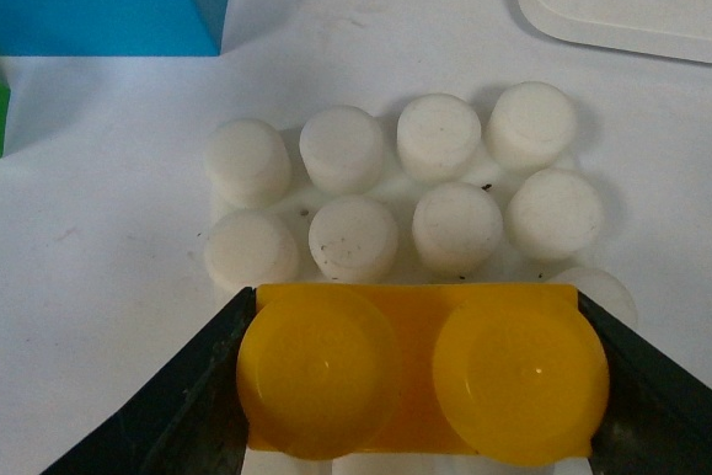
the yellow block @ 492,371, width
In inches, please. 1.1in
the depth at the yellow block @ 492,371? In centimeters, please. 7.1cm
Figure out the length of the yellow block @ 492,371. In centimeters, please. 5.6cm
